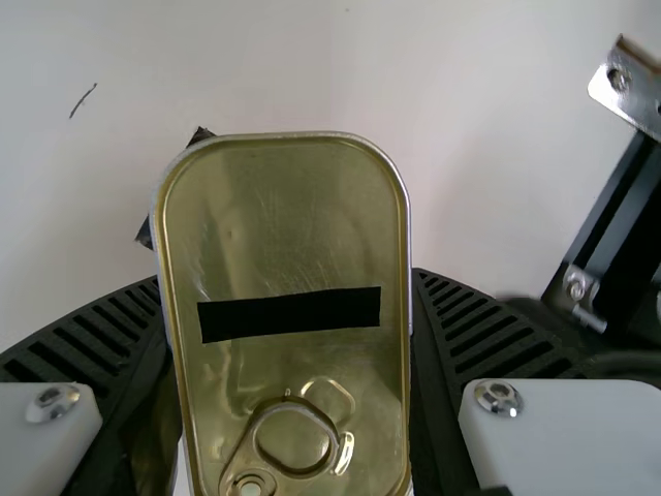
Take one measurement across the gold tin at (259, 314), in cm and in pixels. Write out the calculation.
Real size ~ 5.8 cm
Opposite edges: (164, 316), (409, 313)
Size in pixels = sqrt((409 - 164)**2 + (316 - 313)**2) = 245 px
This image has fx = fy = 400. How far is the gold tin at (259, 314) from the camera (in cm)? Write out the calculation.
Depth = focal length * real size / size in pixels = 400 * 5.8 / 245 = 9.5 cm
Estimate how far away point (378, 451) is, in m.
0.10
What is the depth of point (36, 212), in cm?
20.6
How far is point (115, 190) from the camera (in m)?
0.21
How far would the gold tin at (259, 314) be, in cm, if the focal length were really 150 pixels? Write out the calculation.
Depth = focal length * real size / size in pixels = 150 * 5.8 / 245 = 3.6 cm
